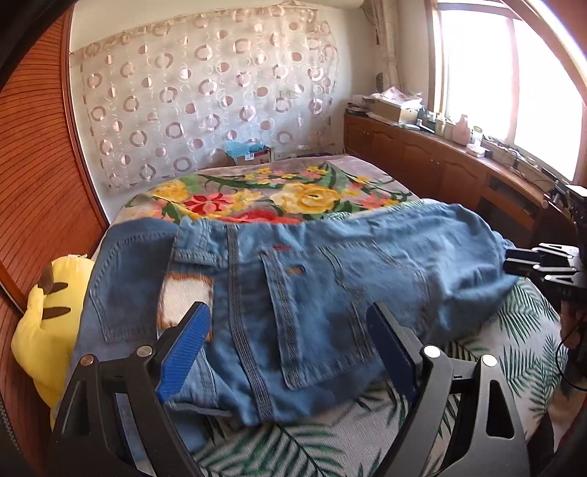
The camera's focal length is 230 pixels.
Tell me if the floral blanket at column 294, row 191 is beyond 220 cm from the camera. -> No.
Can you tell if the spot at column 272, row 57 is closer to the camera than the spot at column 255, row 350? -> No.
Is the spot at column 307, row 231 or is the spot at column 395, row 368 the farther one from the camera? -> The spot at column 307, row 231.
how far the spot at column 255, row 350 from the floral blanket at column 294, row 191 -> 93.9 cm.
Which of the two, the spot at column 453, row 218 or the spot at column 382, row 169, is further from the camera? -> The spot at column 382, row 169.
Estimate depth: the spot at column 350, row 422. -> 14.8 cm.
